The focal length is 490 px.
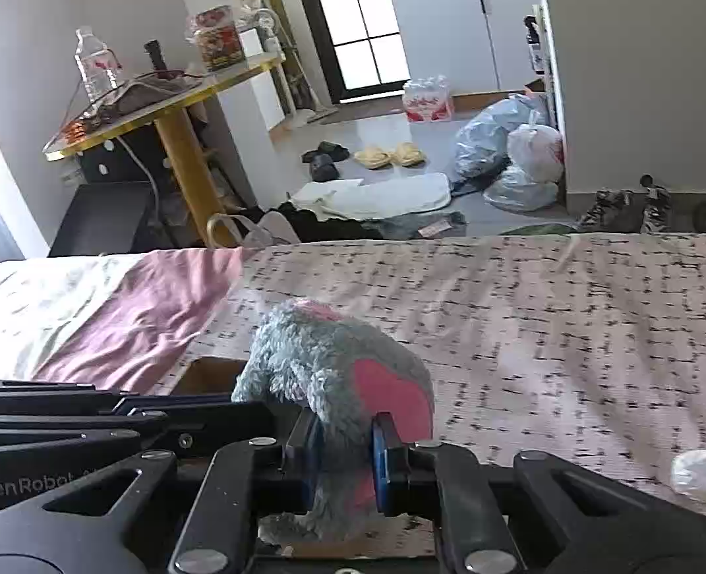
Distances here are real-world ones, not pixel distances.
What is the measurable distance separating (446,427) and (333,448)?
0.297 meters

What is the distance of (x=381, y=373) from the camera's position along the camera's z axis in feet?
0.451

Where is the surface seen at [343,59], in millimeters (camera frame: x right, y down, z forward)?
(-60, -1572, 3153)

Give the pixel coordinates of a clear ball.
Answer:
[700,474]

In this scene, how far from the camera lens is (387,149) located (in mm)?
2319

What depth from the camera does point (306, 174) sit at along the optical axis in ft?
7.670

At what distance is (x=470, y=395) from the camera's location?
1.374 ft

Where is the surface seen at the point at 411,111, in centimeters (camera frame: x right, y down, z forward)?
(31.2, -94.7, 252.2)

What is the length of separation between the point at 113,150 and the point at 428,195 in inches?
43.59

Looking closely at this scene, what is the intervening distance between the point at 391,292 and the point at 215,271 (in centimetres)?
30.4

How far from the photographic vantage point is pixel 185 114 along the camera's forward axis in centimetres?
102.3

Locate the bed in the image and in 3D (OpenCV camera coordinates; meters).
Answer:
[598, 315], at (0.248, 0.027, 0.454)

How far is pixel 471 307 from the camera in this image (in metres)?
0.525

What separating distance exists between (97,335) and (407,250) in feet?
1.593

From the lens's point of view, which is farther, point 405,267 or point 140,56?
point 140,56

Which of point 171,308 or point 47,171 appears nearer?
point 171,308

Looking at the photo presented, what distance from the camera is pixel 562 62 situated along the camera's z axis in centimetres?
123.4

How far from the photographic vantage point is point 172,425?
0.144m
